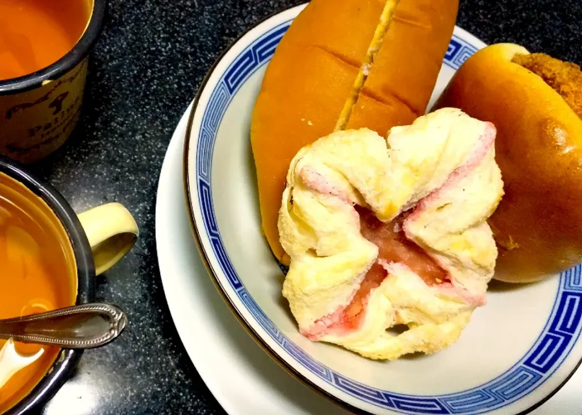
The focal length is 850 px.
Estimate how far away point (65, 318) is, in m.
0.290
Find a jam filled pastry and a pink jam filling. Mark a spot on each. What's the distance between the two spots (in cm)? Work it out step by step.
Jam filled pastry: pixel (391, 233), depth ≈ 35.4 cm
Pink jam filling: pixel (377, 272), depth ≈ 35.3 cm
Difference across the image ≈ 1.7 cm
Depth difference = 35.4 - 35.3 = 0.1 cm
Straight-line distance = √(difference across the image² + depth difference²) = √(1.7² + 0.1²) = 1.7 cm
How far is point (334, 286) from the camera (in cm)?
33.8
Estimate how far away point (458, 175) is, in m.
0.341
